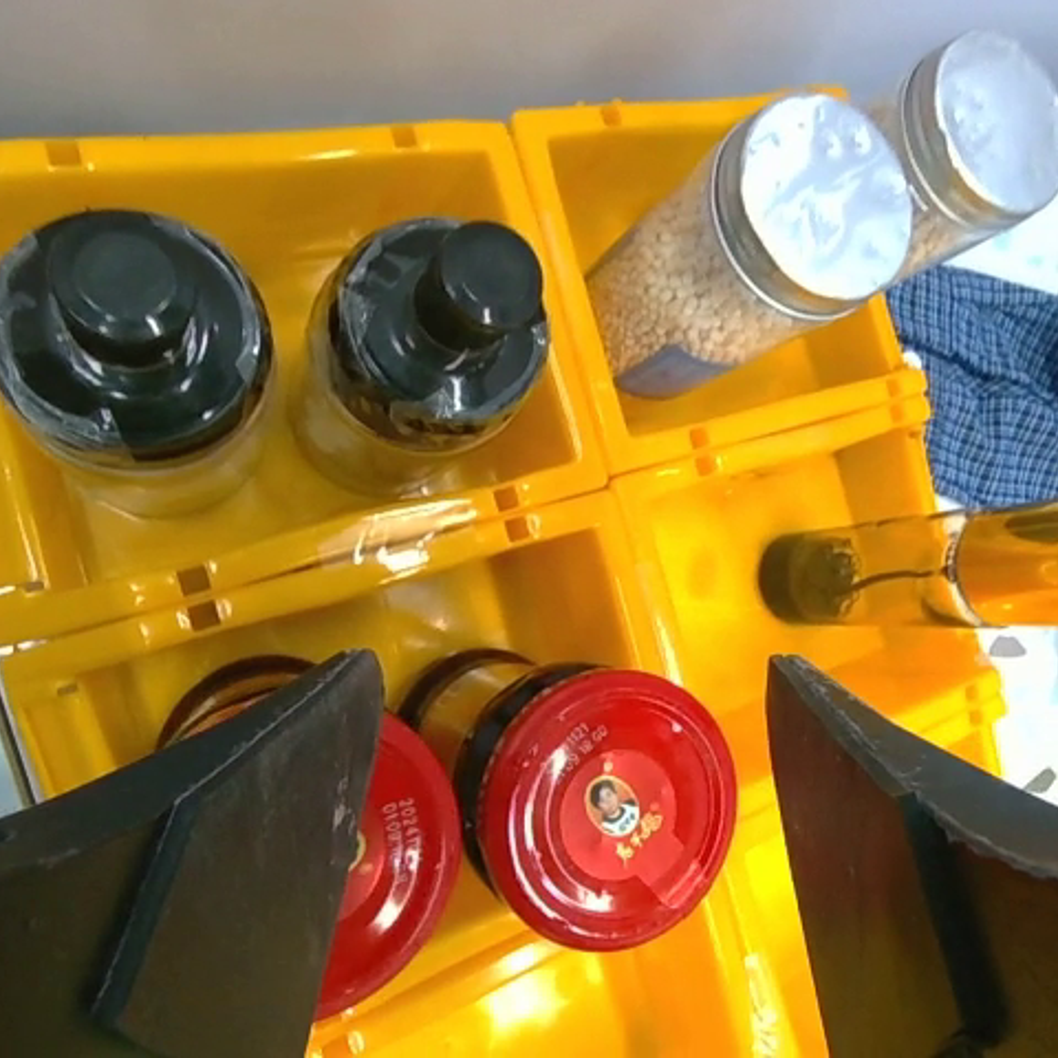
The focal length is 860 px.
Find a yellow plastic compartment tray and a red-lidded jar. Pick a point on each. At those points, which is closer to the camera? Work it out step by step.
Yellow plastic compartment tray: pixel (62, 563), depth: about 25.1 cm
Red-lidded jar: pixel (400, 880), depth: about 17.8 cm
Depths: 17.8 < 25.1
Closer: red-lidded jar
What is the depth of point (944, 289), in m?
0.43
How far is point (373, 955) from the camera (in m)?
0.18
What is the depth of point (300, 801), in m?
0.11
